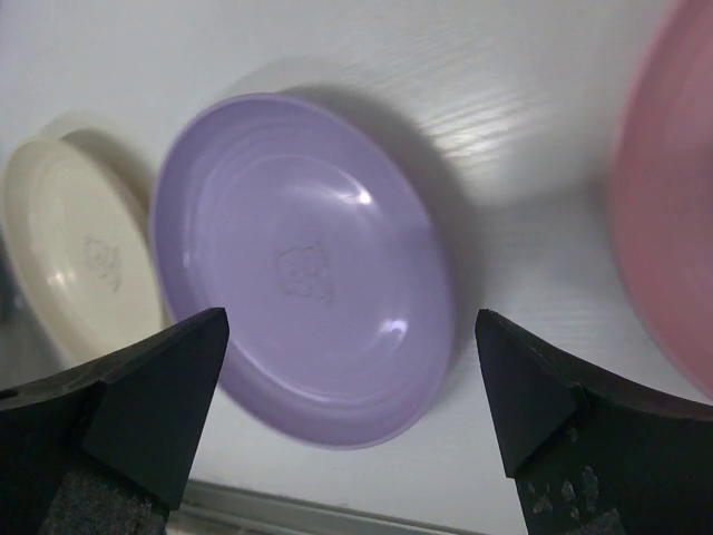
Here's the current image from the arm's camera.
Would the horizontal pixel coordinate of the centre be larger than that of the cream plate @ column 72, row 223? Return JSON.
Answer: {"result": "yes"}
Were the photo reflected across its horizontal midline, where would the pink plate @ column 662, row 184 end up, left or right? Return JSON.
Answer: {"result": "right"}
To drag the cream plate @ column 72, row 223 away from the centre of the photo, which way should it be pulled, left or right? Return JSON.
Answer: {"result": "left"}
